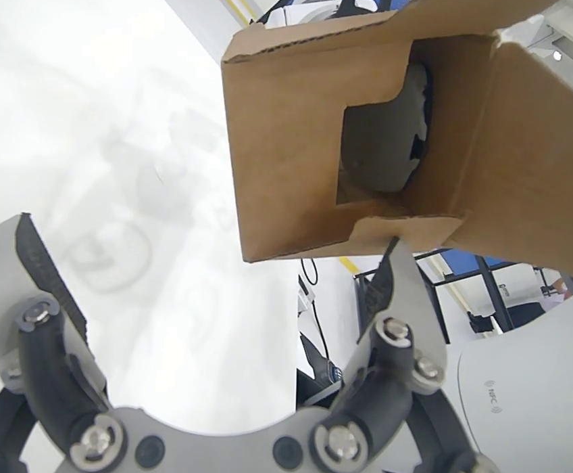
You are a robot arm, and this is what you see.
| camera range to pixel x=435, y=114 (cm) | 12.9 |
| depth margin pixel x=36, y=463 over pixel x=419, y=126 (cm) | 4.1 |
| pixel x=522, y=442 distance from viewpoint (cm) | 40.4 |
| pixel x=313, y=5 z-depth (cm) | 30.7 |
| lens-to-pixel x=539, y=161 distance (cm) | 10.0 |
